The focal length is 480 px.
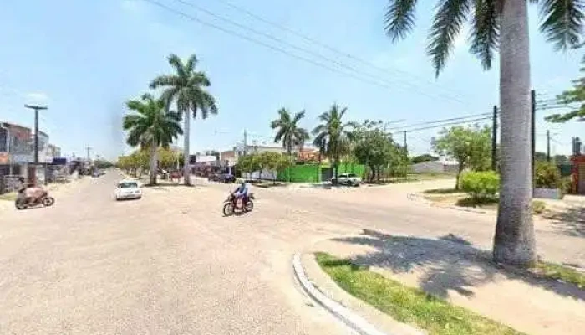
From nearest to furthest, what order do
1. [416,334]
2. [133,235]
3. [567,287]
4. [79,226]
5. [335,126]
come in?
[416,334] < [567,287] < [133,235] < [79,226] < [335,126]

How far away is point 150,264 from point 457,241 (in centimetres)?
931

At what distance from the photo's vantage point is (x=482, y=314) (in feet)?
23.1

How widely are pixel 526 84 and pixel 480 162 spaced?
3071cm

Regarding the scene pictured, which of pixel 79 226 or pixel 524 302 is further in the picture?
pixel 79 226

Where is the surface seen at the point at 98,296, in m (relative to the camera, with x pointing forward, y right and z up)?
(7.25, -2.96, -1.96)

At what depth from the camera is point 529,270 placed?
33.4 feet

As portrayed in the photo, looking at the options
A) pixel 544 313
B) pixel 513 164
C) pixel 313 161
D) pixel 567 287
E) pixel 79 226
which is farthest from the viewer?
pixel 313 161

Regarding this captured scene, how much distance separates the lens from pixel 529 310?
748cm

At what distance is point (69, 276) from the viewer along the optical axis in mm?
8695

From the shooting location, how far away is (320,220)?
18984mm

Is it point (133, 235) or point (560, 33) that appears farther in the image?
point (133, 235)

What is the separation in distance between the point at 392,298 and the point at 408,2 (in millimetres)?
8392

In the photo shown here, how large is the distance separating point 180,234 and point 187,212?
7.40 metres

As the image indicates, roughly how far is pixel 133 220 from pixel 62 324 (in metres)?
12.9

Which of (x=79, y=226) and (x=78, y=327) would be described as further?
(x=79, y=226)

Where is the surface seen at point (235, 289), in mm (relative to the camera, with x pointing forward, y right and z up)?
(7738, -929, -1973)

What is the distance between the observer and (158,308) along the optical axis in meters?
6.62

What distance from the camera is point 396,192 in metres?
40.9

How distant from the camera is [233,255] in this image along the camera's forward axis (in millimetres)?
10695

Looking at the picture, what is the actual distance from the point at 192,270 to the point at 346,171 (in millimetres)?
59267

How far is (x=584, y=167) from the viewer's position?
35.9 m

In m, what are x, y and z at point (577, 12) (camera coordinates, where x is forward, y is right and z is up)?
(11.41, 6.81, 3.71)
